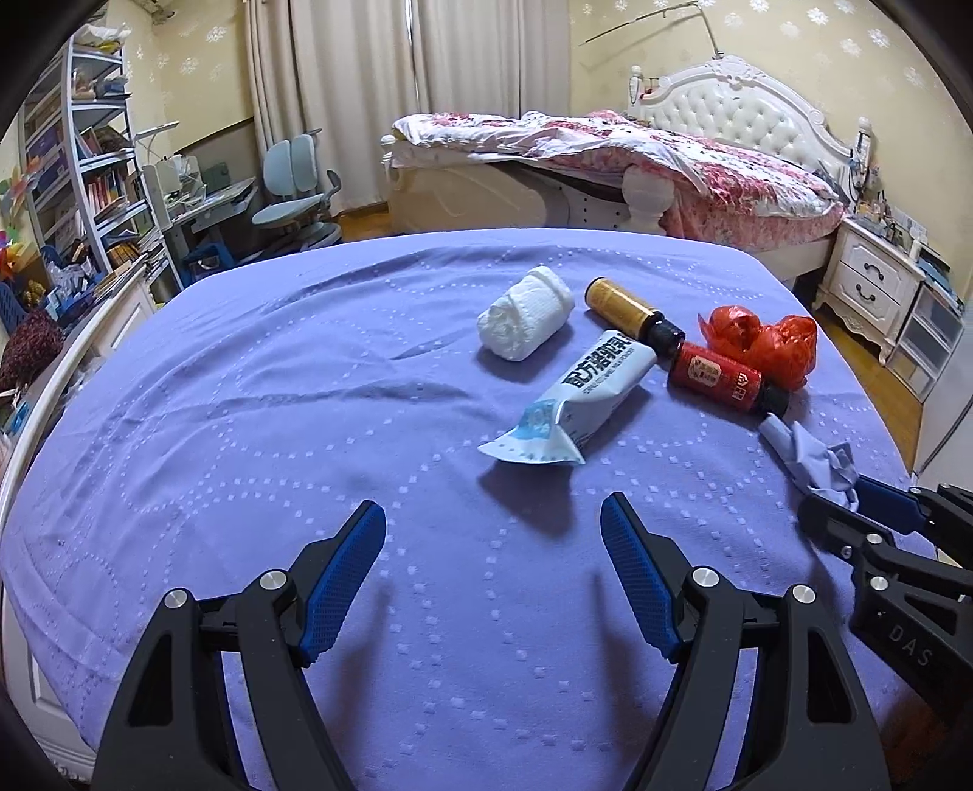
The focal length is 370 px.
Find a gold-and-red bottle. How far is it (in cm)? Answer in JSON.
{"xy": [687, 353], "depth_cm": 17.7}
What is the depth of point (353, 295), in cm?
28.1
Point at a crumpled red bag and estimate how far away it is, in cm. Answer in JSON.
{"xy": [759, 340], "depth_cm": 16.1}
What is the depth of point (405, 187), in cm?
165.7
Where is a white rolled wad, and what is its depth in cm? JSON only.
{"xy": [525, 322], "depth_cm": 18.8}
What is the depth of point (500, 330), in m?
0.194
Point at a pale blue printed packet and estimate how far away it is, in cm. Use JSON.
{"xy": [571, 401], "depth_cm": 14.6}
